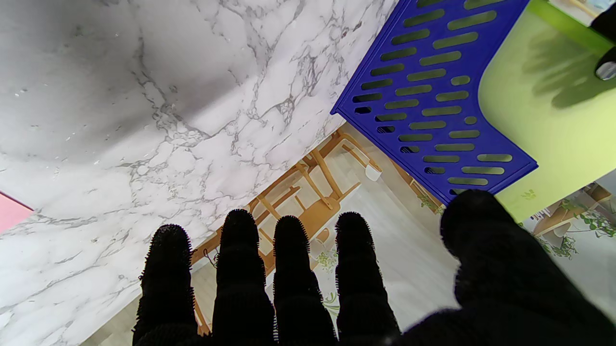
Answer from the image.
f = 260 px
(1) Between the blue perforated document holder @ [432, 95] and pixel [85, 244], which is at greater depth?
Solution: the blue perforated document holder @ [432, 95]
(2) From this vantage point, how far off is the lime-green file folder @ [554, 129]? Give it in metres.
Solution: 0.300 m
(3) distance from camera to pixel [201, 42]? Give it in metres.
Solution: 0.154 m
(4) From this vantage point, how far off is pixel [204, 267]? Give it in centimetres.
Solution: 52.6 cm
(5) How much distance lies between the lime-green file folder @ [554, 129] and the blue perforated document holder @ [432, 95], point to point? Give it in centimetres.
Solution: 13.8 cm
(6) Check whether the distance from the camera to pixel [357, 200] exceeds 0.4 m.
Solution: yes
